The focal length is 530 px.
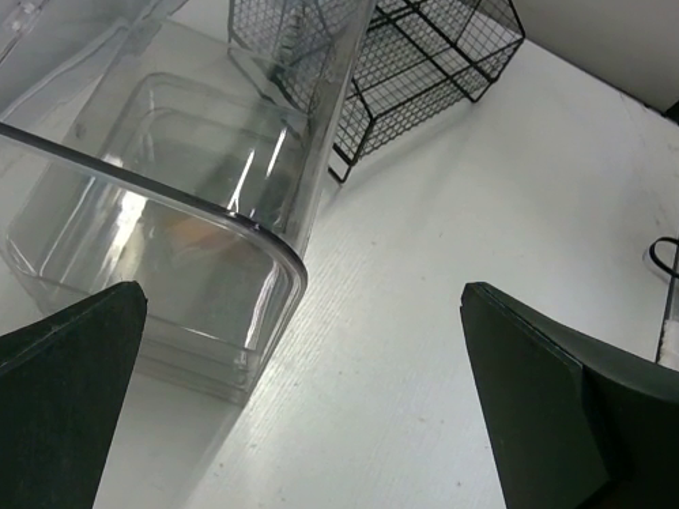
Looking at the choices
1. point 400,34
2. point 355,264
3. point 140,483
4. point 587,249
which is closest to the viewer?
point 140,483

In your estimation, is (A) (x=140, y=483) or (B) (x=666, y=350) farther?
(B) (x=666, y=350)

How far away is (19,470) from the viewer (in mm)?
90

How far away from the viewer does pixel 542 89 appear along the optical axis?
76.3 centimetres

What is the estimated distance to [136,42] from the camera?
420mm

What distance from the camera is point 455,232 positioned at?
61.2 cm

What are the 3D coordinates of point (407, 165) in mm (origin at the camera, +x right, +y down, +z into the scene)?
(81, -107, 638)

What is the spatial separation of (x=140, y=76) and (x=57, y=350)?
41.0cm

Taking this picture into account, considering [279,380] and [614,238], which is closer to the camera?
[279,380]

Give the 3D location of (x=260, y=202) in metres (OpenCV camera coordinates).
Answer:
(-0.080, -0.053, 0.536)

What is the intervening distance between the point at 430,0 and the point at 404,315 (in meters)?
0.506

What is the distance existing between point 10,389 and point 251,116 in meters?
0.475

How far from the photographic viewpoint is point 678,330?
0.617 meters

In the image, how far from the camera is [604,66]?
84.4 cm

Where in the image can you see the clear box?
(244, 193)

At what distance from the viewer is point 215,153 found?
0.535 m

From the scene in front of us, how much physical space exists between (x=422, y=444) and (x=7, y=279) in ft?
1.323

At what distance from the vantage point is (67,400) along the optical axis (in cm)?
10.6
